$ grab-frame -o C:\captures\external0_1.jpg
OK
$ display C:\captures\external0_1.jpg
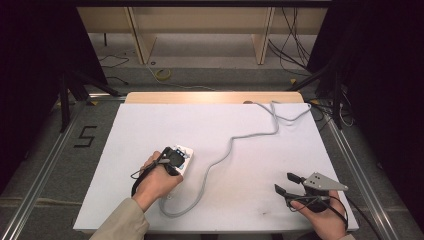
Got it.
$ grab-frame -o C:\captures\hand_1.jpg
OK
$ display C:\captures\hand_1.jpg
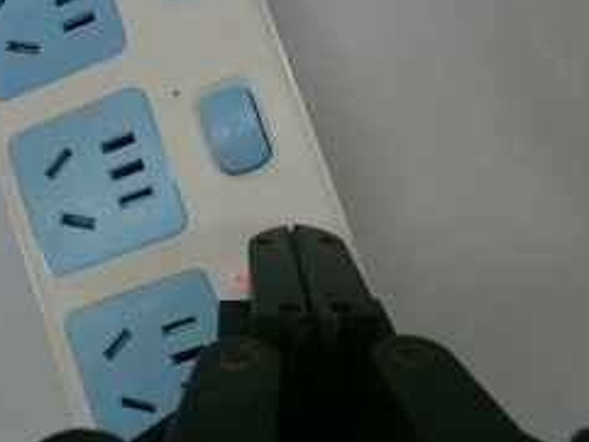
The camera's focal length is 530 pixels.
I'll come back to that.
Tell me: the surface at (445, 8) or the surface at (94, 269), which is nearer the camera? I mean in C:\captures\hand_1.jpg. The surface at (94, 269)
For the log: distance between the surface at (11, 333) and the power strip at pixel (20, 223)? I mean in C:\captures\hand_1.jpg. Approx. 1.8 in
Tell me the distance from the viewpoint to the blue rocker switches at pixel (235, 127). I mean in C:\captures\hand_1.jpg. Approx. 4.4 in
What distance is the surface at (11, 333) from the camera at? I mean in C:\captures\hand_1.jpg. Approx. 5.6 in
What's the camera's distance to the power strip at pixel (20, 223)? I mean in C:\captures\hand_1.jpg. Approx. 4.5 in
